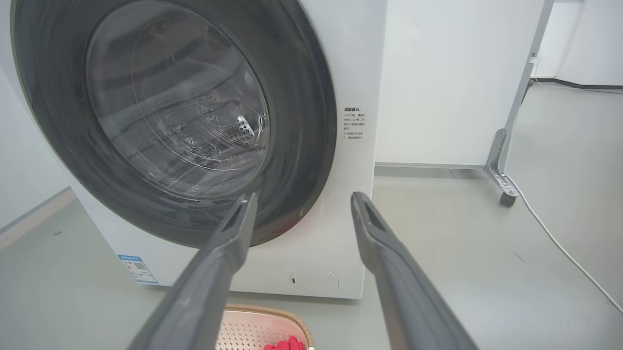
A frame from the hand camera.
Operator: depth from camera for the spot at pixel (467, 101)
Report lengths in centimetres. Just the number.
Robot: 87.4
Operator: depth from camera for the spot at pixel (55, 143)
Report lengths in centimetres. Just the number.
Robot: 40.6
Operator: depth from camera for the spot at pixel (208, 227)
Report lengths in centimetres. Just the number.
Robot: 45.9
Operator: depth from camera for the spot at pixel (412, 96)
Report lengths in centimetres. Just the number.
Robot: 89.4
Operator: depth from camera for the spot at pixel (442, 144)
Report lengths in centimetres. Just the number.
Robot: 97.9
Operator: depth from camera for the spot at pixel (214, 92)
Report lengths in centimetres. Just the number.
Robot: 39.8
